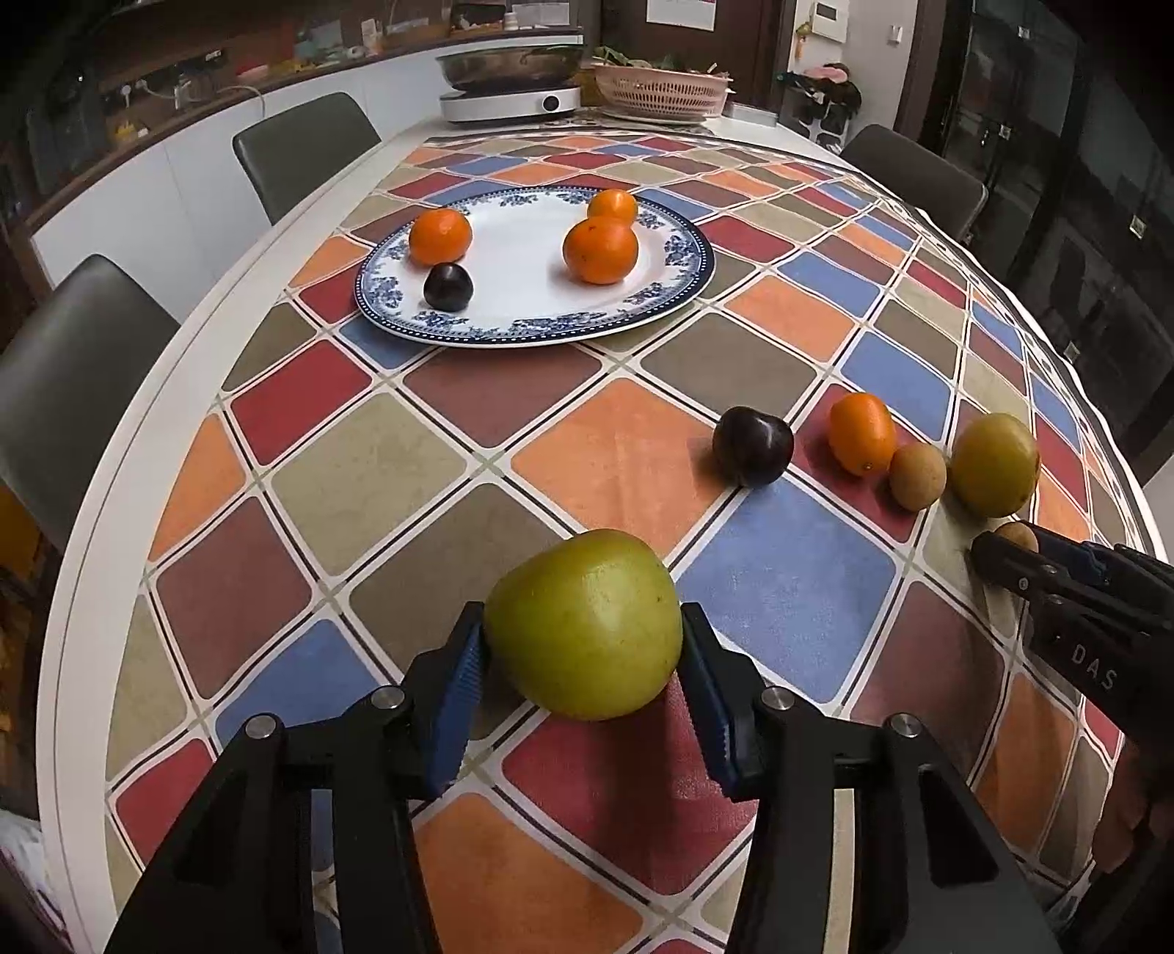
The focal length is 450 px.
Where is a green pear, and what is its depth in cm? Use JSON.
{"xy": [580, 624], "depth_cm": 8.8}
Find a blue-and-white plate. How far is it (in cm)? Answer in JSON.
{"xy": [527, 299], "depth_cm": 21.8}
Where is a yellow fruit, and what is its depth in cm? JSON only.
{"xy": [919, 465], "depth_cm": 14.1}
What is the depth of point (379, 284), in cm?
22.0
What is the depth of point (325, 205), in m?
0.356
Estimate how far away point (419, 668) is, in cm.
8.7
